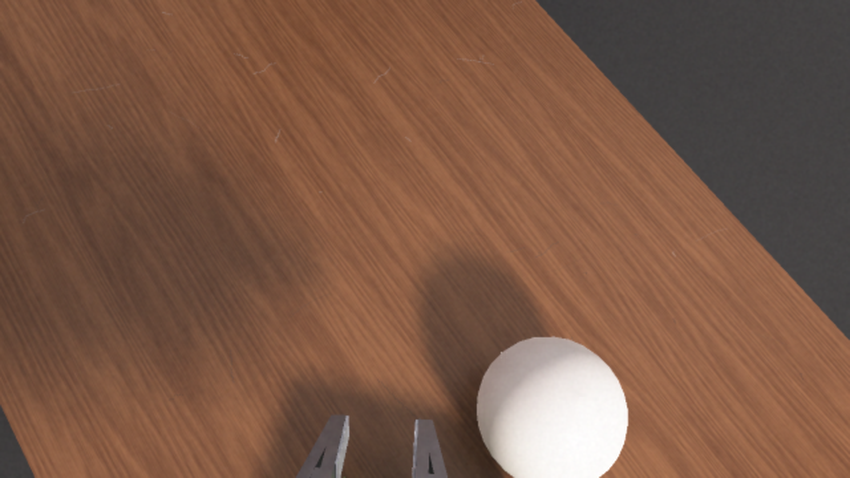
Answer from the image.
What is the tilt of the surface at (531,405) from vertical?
54°.
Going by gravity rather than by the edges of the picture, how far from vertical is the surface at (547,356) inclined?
49°.
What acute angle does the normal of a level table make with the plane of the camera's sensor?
64°.
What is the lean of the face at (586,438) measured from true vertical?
66°.
